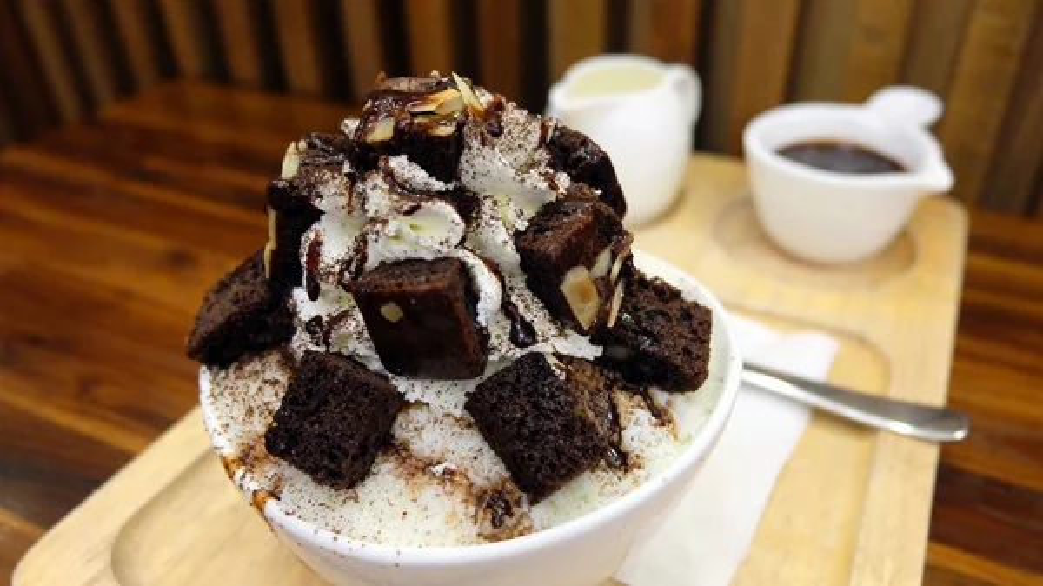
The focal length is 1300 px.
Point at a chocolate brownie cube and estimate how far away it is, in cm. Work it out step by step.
Pixel: (543, 421)
Opposite edges: (485, 379), (598, 461)
Size in the image = √((598 - 485)² + (461 - 379)²) = 140 px
Real size ≈ 3.9 cm
Depth = focal length × real size / size in the image = 1300 × 3.9 / 140 = 36.2 cm
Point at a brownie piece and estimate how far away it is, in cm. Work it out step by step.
Pixel: (301, 202)
Opposite edges: (272, 287), (327, 134)
Size in the image = √((327 - 272)² + (287 - 134)²) = 163 px
Real size ≈ 4.9 cm
Depth = focal length × real size / size in the image = 1300 × 4.9 / 163 = 39.1 cm
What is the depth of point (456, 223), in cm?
37.9
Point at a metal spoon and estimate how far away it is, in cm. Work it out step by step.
Pixel: (864, 406)
Opposite edges: (743, 374), (967, 432)
Size in the image = √((967 - 743)² + (432 - 374)²) = 231 px
Real size ≈ 8.3 cm
Depth = focal length × real size / size in the image = 1300 × 8.3 / 231 = 46.7 cm
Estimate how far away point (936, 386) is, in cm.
48.5
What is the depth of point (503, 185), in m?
0.39
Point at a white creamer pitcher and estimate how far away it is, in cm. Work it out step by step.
Pixel: (633, 122)
Opposite edges: (595, 58), (677, 195)
Size in the image = √((677 - 595)² + (195 - 58)²) = 160 px
Real size ≈ 7.1 cm
Depth = focal length × real size / size in the image = 1300 × 7.1 / 160 = 57.7 cm
